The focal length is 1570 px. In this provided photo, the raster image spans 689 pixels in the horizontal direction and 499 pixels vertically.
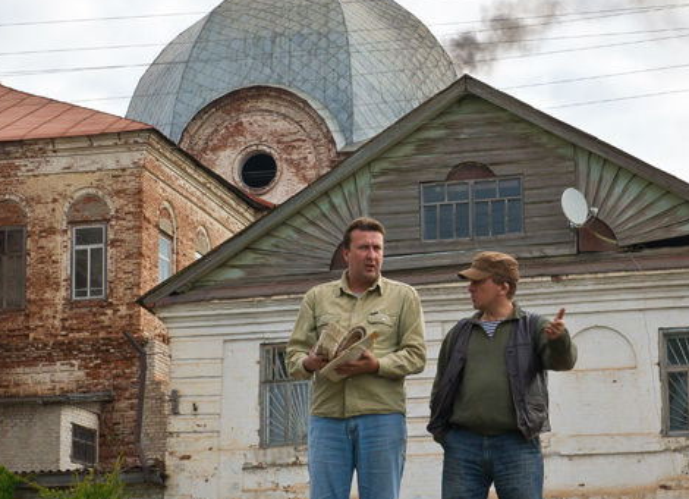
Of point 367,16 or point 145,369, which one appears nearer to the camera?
point 145,369

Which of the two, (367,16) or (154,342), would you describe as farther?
(367,16)

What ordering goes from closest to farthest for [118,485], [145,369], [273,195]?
[118,485] < [145,369] < [273,195]

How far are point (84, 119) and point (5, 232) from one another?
283cm

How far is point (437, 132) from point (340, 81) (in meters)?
15.2

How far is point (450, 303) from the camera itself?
19.6 meters

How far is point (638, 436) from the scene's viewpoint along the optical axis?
18482 mm

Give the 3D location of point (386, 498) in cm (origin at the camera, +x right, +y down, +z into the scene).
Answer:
(22, 131, 822)

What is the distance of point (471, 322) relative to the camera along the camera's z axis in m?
8.78

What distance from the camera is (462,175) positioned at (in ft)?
67.9

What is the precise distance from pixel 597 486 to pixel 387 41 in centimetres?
2088

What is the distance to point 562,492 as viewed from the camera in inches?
729

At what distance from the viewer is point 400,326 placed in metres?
8.49

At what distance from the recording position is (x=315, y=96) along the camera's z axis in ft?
117

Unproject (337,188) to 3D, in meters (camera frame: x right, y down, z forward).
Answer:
(-0.09, -0.81, 20.93)

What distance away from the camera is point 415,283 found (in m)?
20.0

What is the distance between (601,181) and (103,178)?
12328mm

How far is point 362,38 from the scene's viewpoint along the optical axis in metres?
37.0

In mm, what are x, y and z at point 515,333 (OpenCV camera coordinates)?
(943, 465, 8640)

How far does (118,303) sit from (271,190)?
731cm

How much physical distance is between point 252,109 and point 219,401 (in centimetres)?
1626

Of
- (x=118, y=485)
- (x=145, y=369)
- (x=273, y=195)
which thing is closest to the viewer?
(x=118, y=485)

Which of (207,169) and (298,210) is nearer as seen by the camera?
(298,210)
